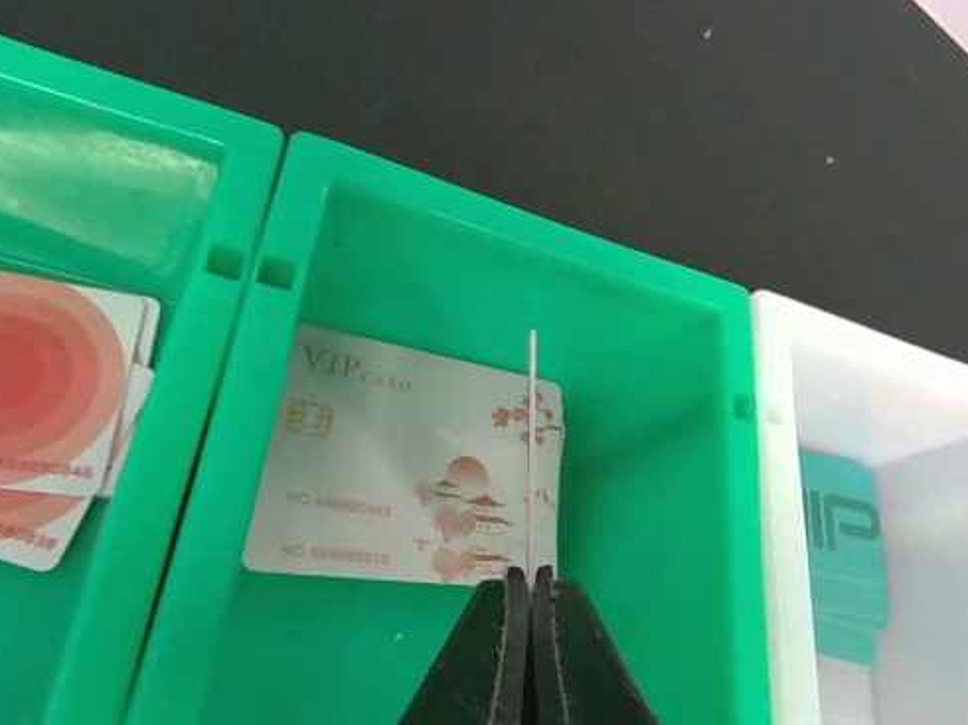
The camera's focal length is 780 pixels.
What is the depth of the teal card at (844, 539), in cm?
26.4
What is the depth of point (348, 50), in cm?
28.1
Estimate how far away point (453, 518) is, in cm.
21.5
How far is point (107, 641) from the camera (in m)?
0.115
